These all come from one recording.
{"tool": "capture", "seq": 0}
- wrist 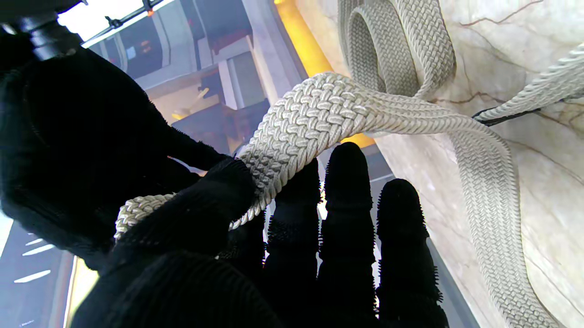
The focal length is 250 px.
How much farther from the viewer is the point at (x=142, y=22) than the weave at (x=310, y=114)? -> 751 mm
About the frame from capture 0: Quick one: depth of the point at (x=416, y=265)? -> 105 mm
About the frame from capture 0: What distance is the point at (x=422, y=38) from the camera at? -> 181 mm
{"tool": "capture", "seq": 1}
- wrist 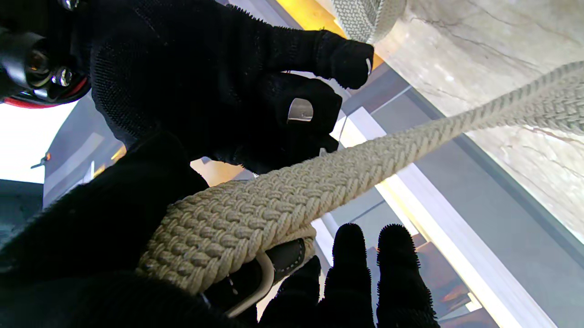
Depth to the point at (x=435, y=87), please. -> 353 mm
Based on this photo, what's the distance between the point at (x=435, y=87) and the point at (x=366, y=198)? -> 192 mm
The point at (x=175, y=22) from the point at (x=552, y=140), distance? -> 306 mm
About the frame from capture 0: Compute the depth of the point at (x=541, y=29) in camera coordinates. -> 123 mm
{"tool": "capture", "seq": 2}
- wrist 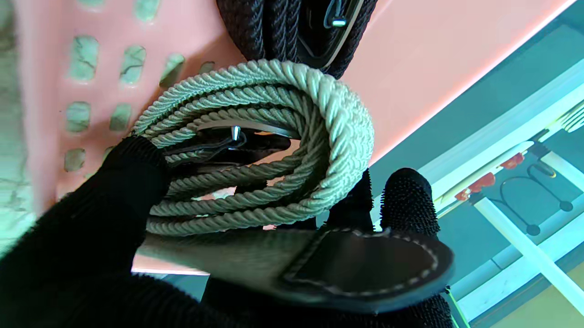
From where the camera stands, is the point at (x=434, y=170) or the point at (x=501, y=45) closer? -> the point at (x=501, y=45)
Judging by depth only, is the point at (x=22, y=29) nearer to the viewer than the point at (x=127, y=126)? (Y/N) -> Y
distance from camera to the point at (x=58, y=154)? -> 115 mm
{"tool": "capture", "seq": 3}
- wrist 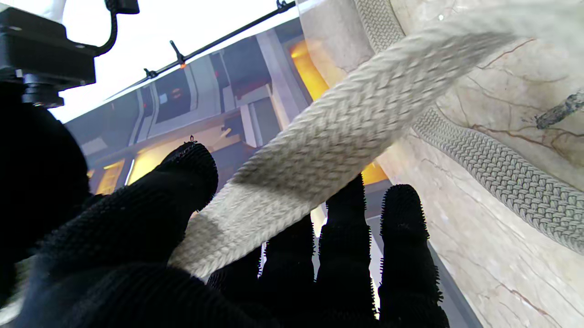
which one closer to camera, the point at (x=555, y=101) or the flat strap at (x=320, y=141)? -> the flat strap at (x=320, y=141)
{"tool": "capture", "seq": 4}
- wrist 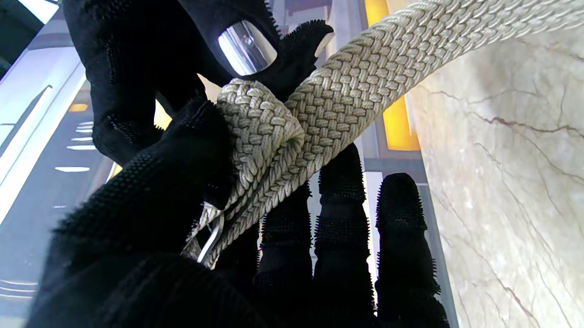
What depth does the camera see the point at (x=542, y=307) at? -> 217 mm
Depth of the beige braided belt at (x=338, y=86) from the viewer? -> 109 mm
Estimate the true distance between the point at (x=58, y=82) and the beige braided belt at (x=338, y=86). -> 888 mm
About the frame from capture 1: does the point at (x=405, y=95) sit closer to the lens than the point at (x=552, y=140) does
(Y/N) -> N
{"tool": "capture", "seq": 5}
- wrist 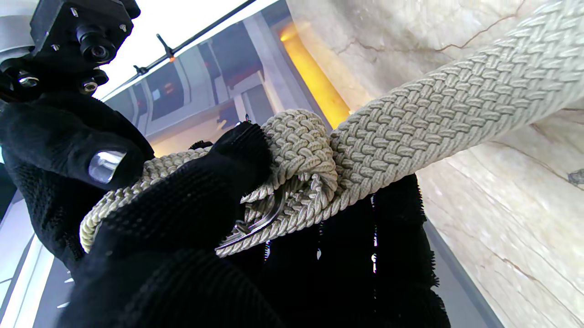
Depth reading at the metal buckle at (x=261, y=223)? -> 107 mm
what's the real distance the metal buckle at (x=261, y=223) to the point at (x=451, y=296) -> 401 mm
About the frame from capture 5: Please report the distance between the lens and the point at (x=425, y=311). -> 90 mm
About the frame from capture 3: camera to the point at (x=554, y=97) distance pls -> 139 mm
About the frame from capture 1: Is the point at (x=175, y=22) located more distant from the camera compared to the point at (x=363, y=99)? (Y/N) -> N
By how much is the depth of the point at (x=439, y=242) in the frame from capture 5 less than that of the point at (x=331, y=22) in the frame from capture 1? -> 124 mm
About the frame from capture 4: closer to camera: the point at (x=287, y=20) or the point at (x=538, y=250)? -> the point at (x=538, y=250)
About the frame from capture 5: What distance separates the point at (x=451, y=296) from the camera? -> 367 mm
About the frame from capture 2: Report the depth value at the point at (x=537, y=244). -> 337 mm
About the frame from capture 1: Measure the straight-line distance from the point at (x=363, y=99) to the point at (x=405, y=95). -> 70 mm
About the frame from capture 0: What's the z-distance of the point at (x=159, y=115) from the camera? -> 186 mm
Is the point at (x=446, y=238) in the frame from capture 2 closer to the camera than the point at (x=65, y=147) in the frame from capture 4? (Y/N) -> Y
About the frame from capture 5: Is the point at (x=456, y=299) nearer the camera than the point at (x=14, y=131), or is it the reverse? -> the point at (x=14, y=131)
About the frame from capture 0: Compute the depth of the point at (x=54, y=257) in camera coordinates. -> 500 mm
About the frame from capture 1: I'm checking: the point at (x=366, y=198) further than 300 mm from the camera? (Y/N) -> Y
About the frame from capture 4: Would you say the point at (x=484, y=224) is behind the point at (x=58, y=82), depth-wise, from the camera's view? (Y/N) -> N
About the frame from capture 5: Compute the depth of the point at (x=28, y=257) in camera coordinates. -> 647 mm
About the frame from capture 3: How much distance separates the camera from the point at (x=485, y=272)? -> 287 mm
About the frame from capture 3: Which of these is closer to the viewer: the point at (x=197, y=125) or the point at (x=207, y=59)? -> the point at (x=197, y=125)
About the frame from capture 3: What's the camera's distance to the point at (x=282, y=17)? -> 929 mm
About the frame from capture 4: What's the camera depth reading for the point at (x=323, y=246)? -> 117 mm
